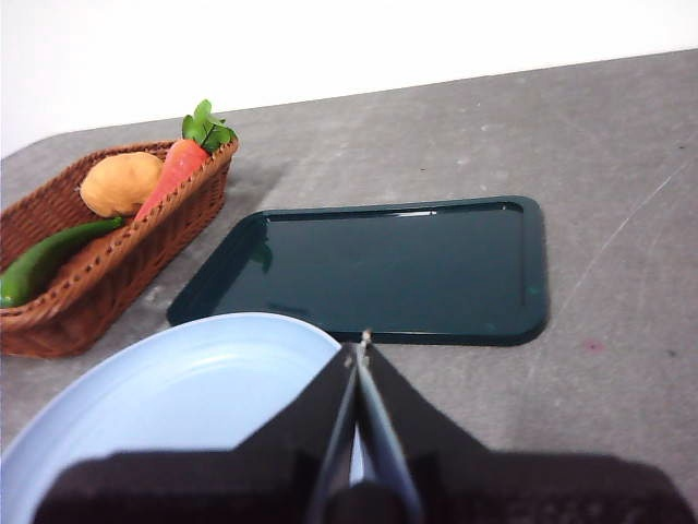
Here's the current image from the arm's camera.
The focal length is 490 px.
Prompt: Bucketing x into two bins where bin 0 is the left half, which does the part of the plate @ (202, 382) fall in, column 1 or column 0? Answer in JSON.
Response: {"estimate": "column 0"}

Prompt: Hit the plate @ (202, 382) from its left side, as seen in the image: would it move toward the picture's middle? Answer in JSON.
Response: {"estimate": "yes"}

